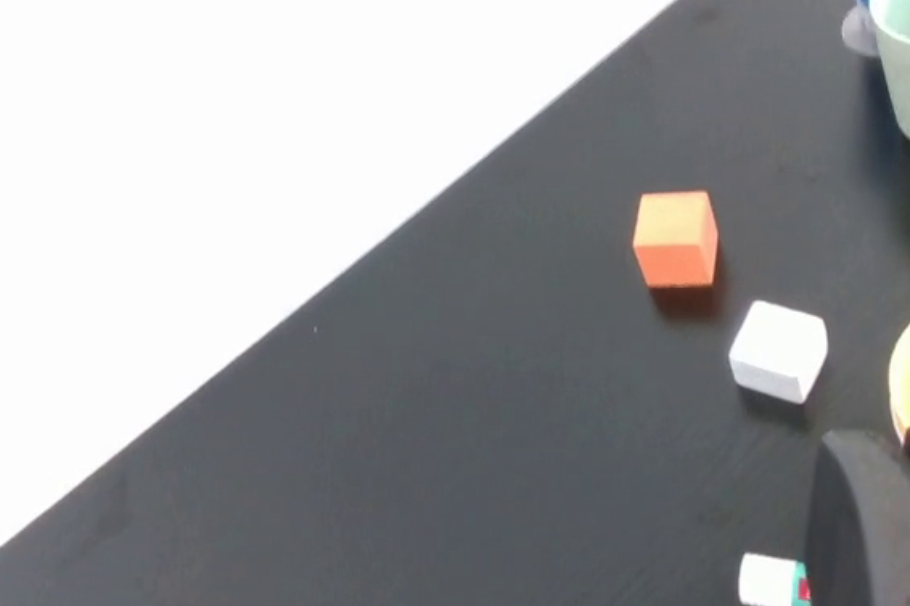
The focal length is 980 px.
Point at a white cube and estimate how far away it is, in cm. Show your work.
Position in the image: (780, 348)
Edges: (736, 337), (821, 365)
Size in the image = √((821 − 736)² + (365 − 337)²) = 89 px
True size ≈ 4.2 cm
Depth = focal length × true size / size in the image = 980 × 4.2 / 89 = 46.2 cm
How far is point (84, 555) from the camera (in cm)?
55.8
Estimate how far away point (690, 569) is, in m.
0.433
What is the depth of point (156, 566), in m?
0.536
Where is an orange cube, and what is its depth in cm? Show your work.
Position in the image: (677, 233)
Edges: (676, 193), (676, 286)
Size in the image = 286 − 193 = 93 px
True size ≈ 5.1 cm
Depth = focal length × true size / size in the image = 980 × 5.1 / 93 = 53.7 cm
